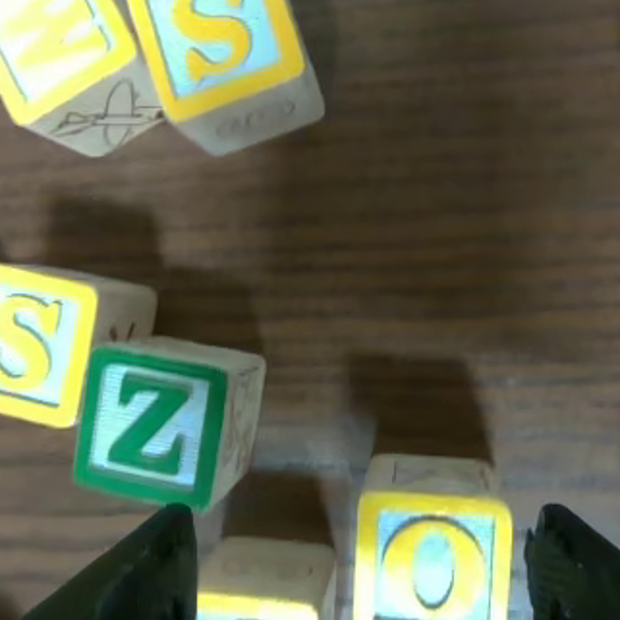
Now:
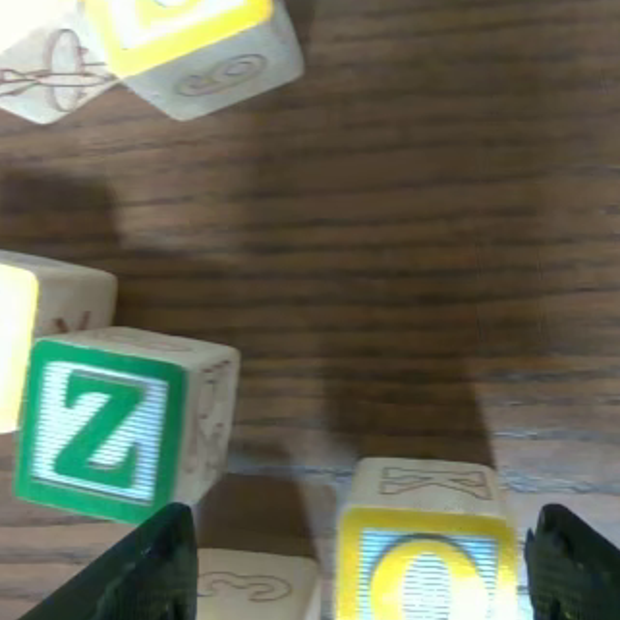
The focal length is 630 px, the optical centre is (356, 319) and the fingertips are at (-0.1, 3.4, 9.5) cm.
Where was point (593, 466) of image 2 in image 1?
[581, 463]
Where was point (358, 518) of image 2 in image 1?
[374, 501]
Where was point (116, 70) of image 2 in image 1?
[170, 115]
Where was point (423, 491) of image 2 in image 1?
[430, 480]
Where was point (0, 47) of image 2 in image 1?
[71, 94]
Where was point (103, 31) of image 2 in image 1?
[160, 83]
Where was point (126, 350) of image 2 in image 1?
[173, 355]
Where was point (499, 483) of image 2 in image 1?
[496, 477]
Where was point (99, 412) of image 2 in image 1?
[149, 408]
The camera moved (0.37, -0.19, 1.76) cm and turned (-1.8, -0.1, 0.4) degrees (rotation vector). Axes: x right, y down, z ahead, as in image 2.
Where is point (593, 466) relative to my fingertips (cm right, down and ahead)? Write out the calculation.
In image 1: (581, 463)
Lens distortion: small
Without the rotation = (581, 463) rotated by (1.8, 0.1, -0.4) degrees = (582, 441)
Parallax in y = 441 - 466 = -25 px
Pixels from centre = 441 - 319 = 122 px
Depth = (focal length · move down - pixels from centre · move ahead) / parallax = (630 · (-0.19) - 122 · 1.76) / (-25) = (-119.7 - 214.72) / (-25) = -334.42 / (-25) = 13.4 cm
Right of the camera = (x - centre x) · depth / focal length = (593 - 356) · 13.4 / 630 = 5.0 cm
Down from the camera = (y - centre y) · depth / focal length = (466 - 319) · 13.4 / 630 = 3.1 cm
Offset = (right, down, depth) - fingertips = (5.0, 3.1, 13.4) - (-0.1, 3.4, 9.5) = (5.1, -0.3, 3.9) cm
Between the fingers? no
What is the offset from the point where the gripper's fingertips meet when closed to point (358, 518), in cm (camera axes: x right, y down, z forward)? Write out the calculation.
In image 1: (374, 501)
Lens distortion: small
Without the rotation = (374, 501) rotated by (1.8, 0.1, -0.4) degrees = (376, 480)
Parallax in y = 480 - 518 = -38 px
Pixels from centre = 480 - 319 = 161 px
Depth = (focal length · move down - pixels from centre · move ahead) / parallax = (630 · (-0.19) - 161 · 1.76) / (-38) = (-119.7 - 283.36) / (-38) = -403.06 / (-38) = 10.6 cm
Right of the camera = (x - centre x) · depth / focal length = (358 - 356) · 10.6 / 630 = 0.0 cm
Down from the camera = (y - centre y) · depth / focal length = (518 - 319) · 10.6 / 630 = 3.3 cm
Offset = (right, down, depth) - fingertips = (0.0, 3.3, 10.6) - (-0.1, 3.4, 9.5) = (0.1, -0.1, 1.1) cm
Between the fingers? maybe
